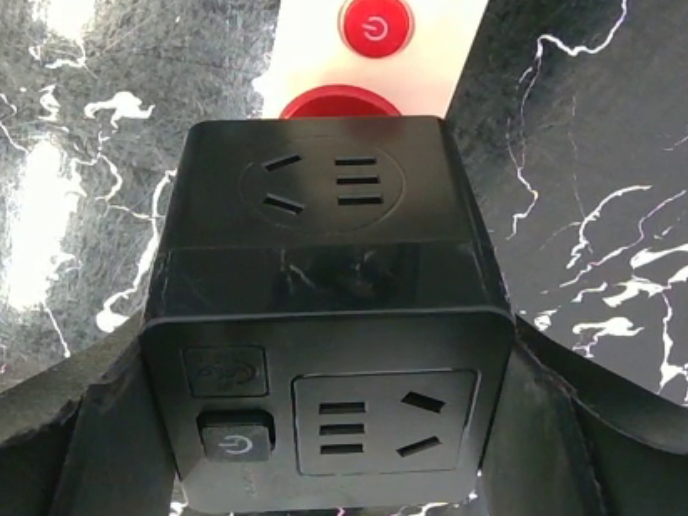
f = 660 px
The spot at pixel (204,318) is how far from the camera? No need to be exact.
The spot at pixel (204,318) lies at roughly 97 millimetres from the camera.
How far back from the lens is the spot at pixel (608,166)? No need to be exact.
The camera sees the spot at pixel (608,166) at a depth of 199 millimetres.
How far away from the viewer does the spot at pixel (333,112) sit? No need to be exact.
The distance between the camera and the spot at pixel (333,112) comes out to 162 millimetres.
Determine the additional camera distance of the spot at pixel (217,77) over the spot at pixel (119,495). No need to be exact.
Depth-wise, the spot at pixel (217,77) exceeds the spot at pixel (119,495) by 107 millimetres.
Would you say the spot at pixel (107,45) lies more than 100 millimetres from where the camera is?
Yes.
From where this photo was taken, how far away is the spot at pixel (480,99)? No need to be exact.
The distance between the lens and the spot at pixel (480,99) is 189 millimetres.
